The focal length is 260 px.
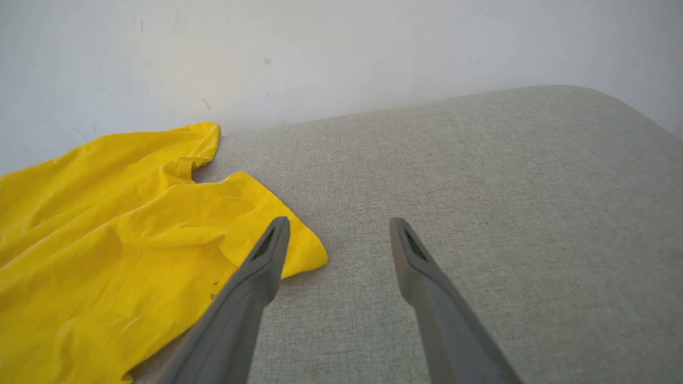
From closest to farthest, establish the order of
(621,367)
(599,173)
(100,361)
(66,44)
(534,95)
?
1. (621,367)
2. (100,361)
3. (599,173)
4. (534,95)
5. (66,44)

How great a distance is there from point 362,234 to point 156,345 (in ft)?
0.46

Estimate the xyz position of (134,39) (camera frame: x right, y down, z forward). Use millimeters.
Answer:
(-286, -213, 361)

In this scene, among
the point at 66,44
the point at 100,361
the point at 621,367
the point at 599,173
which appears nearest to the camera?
the point at 621,367

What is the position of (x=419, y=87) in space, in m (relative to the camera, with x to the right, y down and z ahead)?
(0.128, -0.163, 0.415)

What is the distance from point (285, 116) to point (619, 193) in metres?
0.42

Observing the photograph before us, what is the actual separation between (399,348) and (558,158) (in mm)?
203

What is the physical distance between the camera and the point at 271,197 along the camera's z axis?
217 mm

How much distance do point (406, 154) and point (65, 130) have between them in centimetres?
61.9

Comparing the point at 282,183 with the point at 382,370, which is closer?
the point at 382,370

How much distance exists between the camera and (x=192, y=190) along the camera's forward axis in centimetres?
21.1

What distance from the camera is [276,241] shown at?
92 millimetres

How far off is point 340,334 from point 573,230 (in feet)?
0.54

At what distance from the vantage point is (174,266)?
183 millimetres

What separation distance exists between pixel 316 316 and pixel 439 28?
38.6 cm

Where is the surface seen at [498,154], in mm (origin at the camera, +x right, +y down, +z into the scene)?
(139, -31, 228)

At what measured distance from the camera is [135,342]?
147 millimetres

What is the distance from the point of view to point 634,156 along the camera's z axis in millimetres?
207

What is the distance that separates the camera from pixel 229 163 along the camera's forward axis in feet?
0.94

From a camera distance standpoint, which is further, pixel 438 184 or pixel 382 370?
pixel 438 184

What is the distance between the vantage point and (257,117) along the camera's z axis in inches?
17.90

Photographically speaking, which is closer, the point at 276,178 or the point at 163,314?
the point at 163,314

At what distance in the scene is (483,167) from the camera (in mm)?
219
